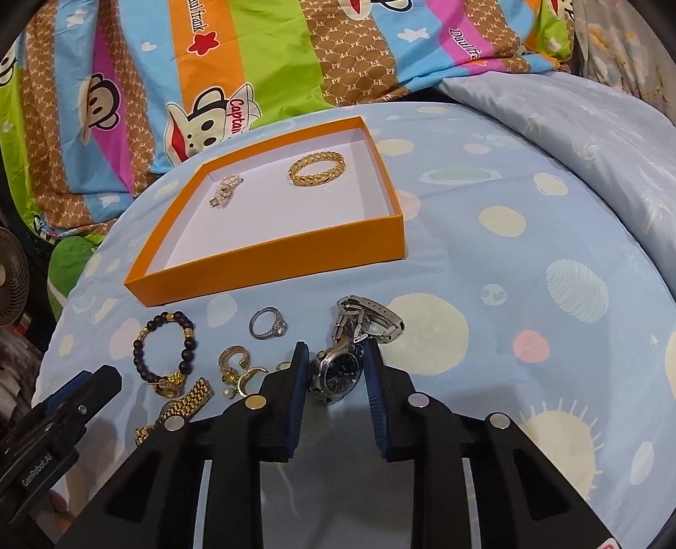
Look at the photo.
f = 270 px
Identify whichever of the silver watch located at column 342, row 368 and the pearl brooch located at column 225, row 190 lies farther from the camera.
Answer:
The pearl brooch
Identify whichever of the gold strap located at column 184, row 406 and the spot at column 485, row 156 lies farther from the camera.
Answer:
The spot at column 485, row 156
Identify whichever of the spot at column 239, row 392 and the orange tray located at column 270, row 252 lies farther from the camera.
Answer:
The orange tray located at column 270, row 252
